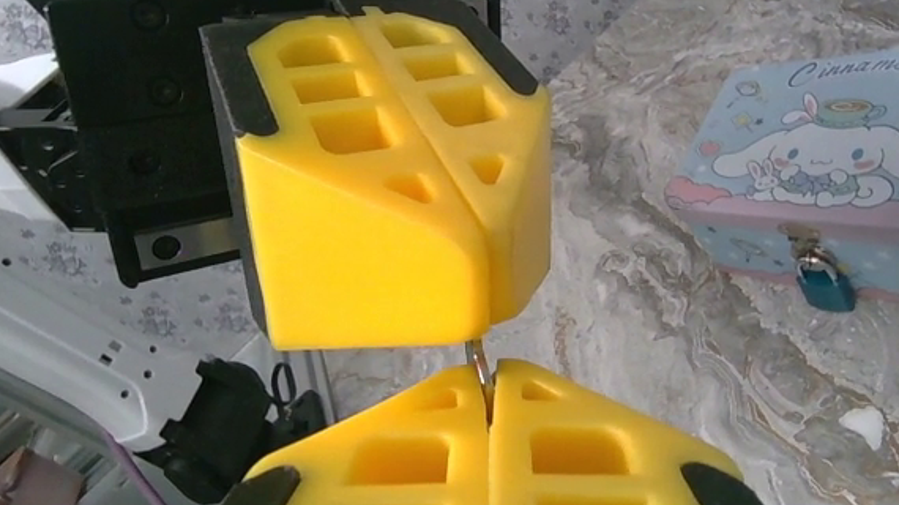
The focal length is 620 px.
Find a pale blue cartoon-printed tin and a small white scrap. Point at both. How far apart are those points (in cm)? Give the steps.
Pale blue cartoon-printed tin: pixel (855, 153), depth ≈ 33.0 cm
Small white scrap: pixel (866, 422), depth ≈ 30.7 cm
Difference across the image ≈ 13.6 cm
Depth difference = 33.0 - 30.7 = 2.3 cm
Straight-line distance = √(difference across the image² + depth difference²) = √(13.6² + 2.3²) = 13.8 cm
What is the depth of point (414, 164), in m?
0.085
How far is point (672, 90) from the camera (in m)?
0.605
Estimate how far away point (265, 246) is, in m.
0.085
